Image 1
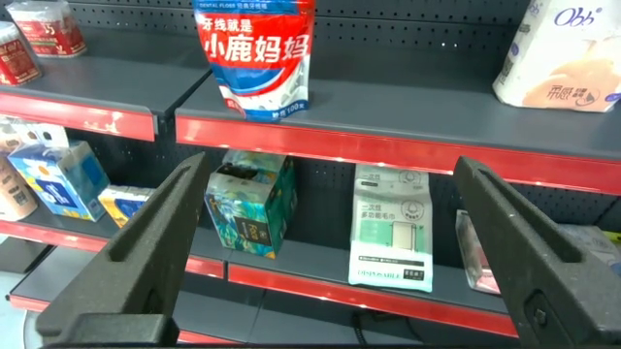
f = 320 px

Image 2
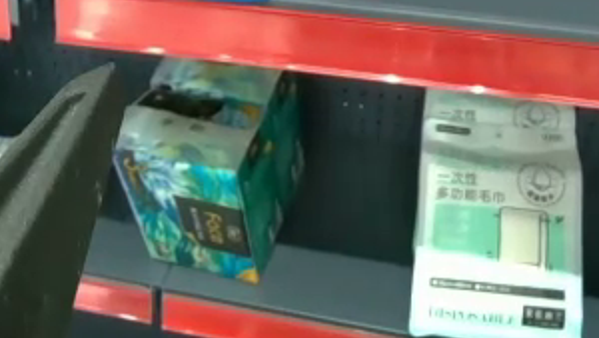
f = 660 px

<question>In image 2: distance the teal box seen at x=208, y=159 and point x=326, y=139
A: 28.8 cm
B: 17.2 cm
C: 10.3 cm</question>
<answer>A</answer>
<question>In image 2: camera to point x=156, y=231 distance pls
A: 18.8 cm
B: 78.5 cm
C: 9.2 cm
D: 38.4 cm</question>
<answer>B</answer>
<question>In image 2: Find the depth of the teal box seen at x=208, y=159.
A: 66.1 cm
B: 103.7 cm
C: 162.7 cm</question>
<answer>A</answer>
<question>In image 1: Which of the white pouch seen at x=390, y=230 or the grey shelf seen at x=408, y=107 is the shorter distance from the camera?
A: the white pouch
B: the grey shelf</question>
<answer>B</answer>
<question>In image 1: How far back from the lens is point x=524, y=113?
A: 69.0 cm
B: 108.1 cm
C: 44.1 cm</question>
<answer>C</answer>
